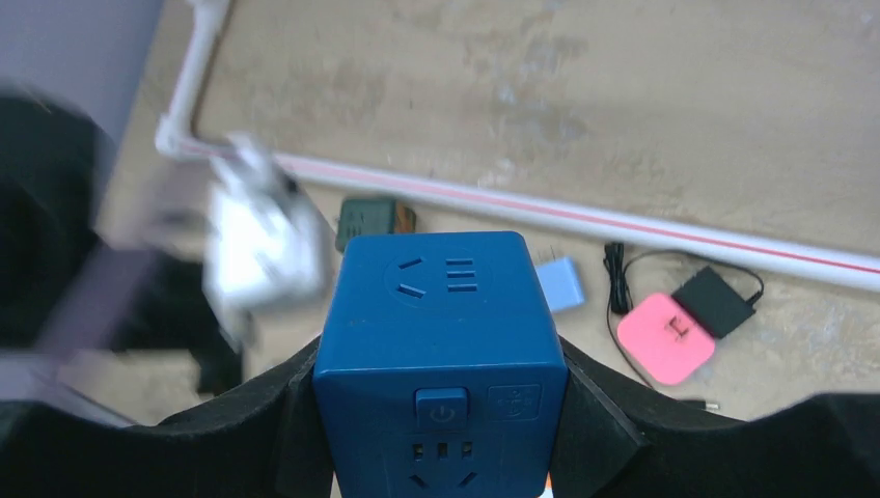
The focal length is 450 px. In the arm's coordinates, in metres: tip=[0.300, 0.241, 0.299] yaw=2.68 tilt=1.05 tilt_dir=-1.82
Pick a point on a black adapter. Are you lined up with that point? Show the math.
Black adapter: pixel (707, 298)
Where the gripper would land if lowered vertically: (442, 334)
Error right in the image ≈ 0.127 m
Error up in the image ≈ 0.034 m
Image right, in the arm's axes = (cos(yaw), sin(yaw)) = (cos(2.68), sin(2.68)) = (-0.895, 0.445)
Image up, in the arm's axes = (-sin(yaw), cos(yaw)) = (-0.445, -0.895)
Move = error right * image right + error up * image up = 0.127 * (-0.895, 0.445) + 0.034 * (-0.445, -0.895) = (-0.129, 0.026) m
New position = tip + move = (0.300, 0.241) + (-0.129, 0.026) = (0.171, 0.267) m
Distance to move = sqrt((-0.129)^2 + 0.026^2) = 0.132 m
Lined up (within 0.02 m)? 0.132 >= 0.02, so no
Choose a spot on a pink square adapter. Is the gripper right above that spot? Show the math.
Pink square adapter: pixel (661, 336)
Where the gripper would land if lowered vertically: (442, 334)
Error right in the image ≈ 0.093 m
Error up in the image ≈ 0.005 m
Image right, in the arm's axes = (cos(yaw), sin(yaw)) = (cos(2.68), sin(2.68)) = (-0.895, 0.445)
Image up, in the arm's axes = (-sin(yaw), cos(yaw)) = (-0.445, -0.895)
Move = error right * image right + error up * image up = 0.093 * (-0.895, 0.445) + 0.005 * (-0.445, -0.895) = (-0.085, 0.037) m
New position = tip + move = (0.300, 0.241) + (-0.085, 0.037) = (0.215, 0.278) m
Distance to move = sqrt((-0.085)^2 + 0.037^2) = 0.093 m
Lined up (within 0.02 m)? 0.093 >= 0.02, so no
